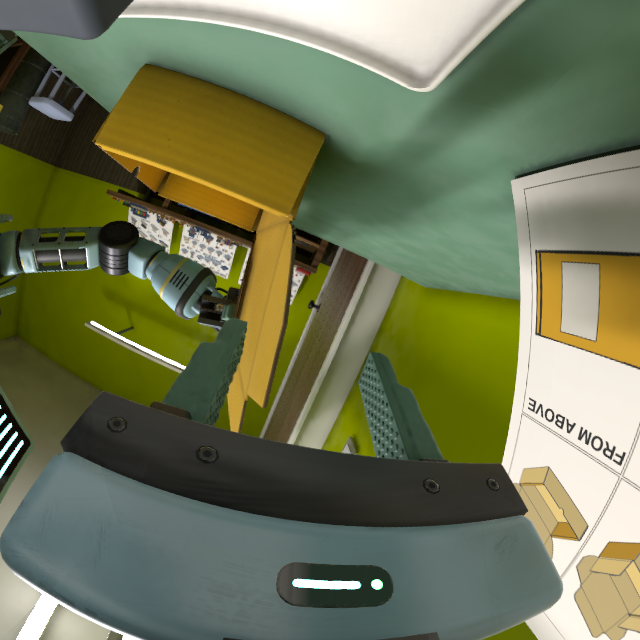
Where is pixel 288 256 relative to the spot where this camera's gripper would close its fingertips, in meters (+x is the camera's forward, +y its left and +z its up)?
(0.032, 0.012, 0.057)

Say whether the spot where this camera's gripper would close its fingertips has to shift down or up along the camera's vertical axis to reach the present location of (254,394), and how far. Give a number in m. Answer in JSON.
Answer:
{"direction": "down", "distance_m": 0.034}

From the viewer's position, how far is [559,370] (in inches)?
4.71

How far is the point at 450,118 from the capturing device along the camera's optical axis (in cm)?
11.7

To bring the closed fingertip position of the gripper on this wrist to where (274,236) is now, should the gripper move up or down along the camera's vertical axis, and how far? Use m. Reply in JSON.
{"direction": "up", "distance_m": 0.089}

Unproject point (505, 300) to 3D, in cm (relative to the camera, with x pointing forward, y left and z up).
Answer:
(41.8, -29.8, 3.1)

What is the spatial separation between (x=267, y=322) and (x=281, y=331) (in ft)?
0.13

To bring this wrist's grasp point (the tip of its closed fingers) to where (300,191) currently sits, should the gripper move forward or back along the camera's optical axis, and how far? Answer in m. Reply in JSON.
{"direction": "forward", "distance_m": 0.045}

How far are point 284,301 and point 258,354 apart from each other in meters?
0.06

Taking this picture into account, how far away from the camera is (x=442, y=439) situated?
0.44 meters

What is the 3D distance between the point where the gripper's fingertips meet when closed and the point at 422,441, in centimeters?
7.7

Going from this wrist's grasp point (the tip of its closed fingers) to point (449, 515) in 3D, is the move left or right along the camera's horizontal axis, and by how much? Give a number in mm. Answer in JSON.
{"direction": "right", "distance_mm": 36}

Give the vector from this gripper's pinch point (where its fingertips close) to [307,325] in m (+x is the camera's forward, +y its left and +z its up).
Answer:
(1.604, 0.066, -0.015)

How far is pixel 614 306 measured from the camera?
0.08m

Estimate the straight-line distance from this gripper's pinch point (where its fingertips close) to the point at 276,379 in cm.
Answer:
222.4

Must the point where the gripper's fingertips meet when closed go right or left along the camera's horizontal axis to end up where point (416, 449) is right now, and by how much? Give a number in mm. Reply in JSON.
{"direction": "right", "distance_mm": 39}

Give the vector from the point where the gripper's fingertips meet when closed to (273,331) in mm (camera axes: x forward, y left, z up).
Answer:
(28, 21, 10)

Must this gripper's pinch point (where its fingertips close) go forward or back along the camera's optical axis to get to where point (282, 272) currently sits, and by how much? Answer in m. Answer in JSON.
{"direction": "forward", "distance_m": 0.038}

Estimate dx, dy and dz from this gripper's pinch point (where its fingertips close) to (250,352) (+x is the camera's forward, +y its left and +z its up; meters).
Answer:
(0.093, 0.051, -0.010)

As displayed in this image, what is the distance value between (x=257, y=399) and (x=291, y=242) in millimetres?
103
